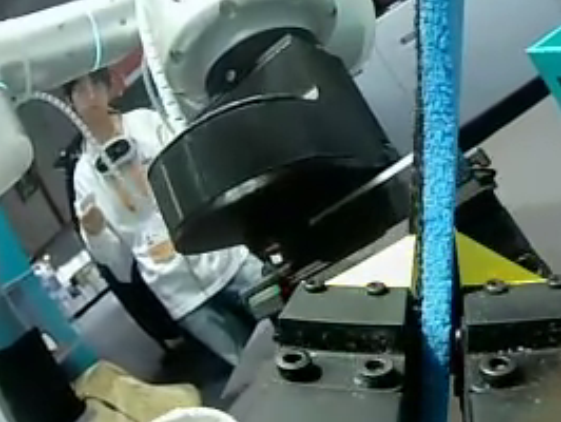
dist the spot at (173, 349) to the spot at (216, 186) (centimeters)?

386.7 centimeters

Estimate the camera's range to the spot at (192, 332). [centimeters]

160.4 centimeters

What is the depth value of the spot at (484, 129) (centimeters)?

243.1 centimeters

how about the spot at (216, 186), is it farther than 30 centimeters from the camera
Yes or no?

no

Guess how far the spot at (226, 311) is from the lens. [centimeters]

155.4 centimeters

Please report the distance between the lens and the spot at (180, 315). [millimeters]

1575 millimeters

